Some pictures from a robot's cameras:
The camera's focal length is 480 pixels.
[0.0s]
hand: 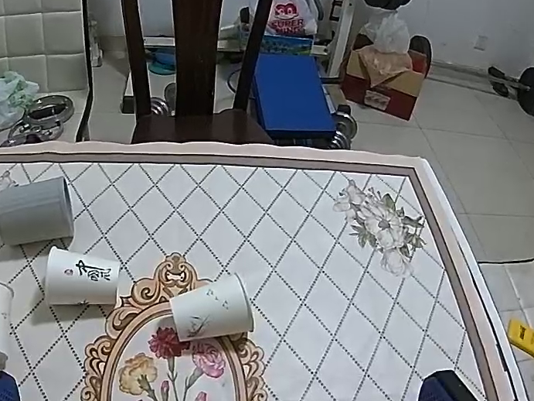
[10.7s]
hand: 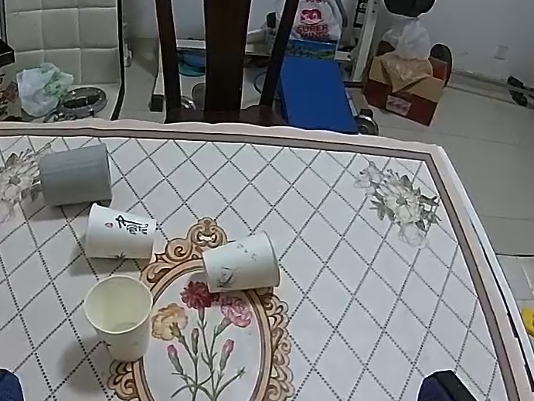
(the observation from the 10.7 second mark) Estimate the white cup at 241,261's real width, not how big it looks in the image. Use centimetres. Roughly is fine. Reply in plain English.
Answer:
That'd be about 7 centimetres.
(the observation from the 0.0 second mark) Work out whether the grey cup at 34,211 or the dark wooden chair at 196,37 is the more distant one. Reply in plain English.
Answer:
The dark wooden chair is the more distant one.
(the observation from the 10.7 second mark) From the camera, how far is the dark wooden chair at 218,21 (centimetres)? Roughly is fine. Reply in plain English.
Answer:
Roughly 132 centimetres.
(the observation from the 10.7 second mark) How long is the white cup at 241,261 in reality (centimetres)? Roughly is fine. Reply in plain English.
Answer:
Around 9 centimetres long.
